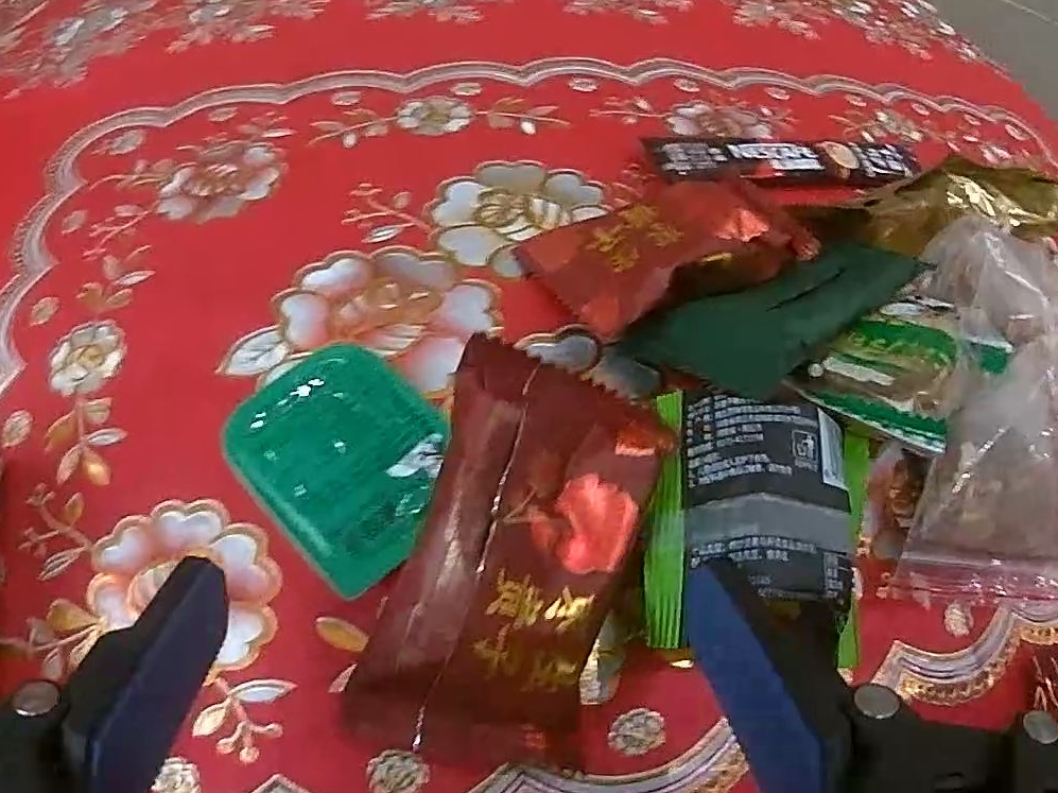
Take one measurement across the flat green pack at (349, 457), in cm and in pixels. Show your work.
Actual span ≈ 4.3 cm
Edges: (277, 522), (421, 394)
Span in the image = √((421 - 277)² + (522 - 394)²) = 193 px
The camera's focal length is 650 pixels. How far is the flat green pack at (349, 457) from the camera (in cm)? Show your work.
Depth = focal length × actual span / span in the image = 650 × 4.3 / 193 = 14.5 cm
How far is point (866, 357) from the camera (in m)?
0.14
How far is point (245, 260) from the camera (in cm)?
19.4
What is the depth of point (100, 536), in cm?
14.5
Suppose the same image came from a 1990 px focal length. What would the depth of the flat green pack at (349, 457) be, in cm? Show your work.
Depth = focal length × actual span / span in the image = 1990 × 4.3 / 193 = 44.3 cm
